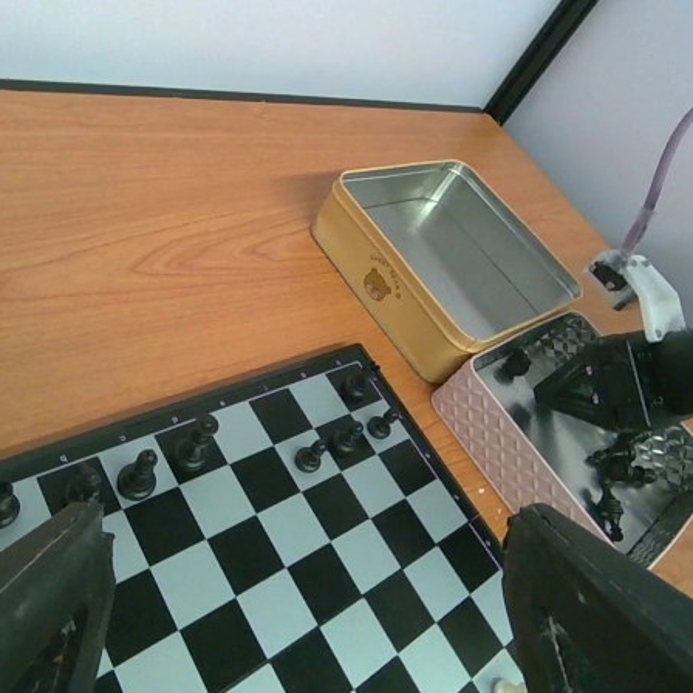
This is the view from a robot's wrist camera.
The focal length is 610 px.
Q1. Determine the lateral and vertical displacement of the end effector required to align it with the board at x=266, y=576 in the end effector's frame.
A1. Left by 2.1 cm, down by 17.4 cm

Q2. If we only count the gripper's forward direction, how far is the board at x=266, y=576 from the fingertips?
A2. 15.3 cm

